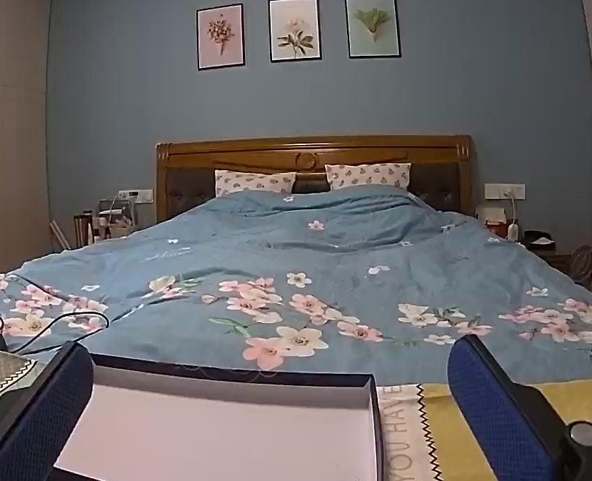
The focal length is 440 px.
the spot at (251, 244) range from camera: 139 centimetres
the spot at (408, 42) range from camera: 226 centimetres
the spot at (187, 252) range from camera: 124 centimetres
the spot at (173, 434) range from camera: 34 centimetres
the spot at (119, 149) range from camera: 265 centimetres
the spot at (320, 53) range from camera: 235 centimetres
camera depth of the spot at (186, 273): 105 centimetres
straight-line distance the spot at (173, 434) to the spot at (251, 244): 106 centimetres
